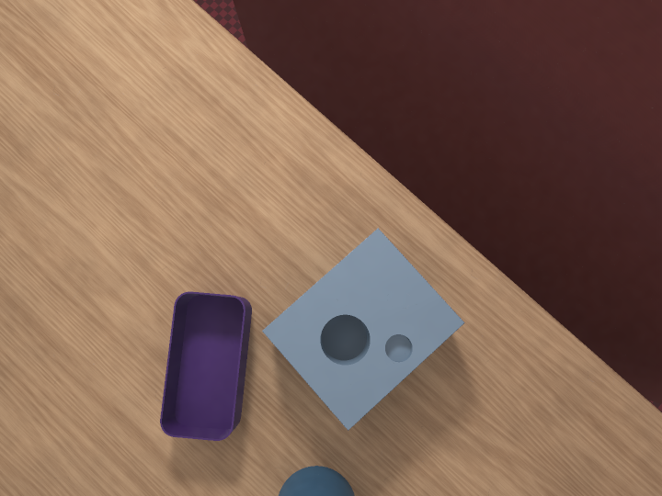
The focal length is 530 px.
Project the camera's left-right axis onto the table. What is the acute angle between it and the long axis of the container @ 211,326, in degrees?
~85°.

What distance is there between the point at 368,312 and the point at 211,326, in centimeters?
~18.4 cm.

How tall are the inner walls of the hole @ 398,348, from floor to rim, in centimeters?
~1.1 cm.

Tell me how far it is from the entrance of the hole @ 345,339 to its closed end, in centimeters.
~5.0 cm.

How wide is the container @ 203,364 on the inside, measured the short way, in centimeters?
~7.0 cm.

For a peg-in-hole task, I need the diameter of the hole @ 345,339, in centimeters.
~4.8 cm.

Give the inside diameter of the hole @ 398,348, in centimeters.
~2.6 cm.

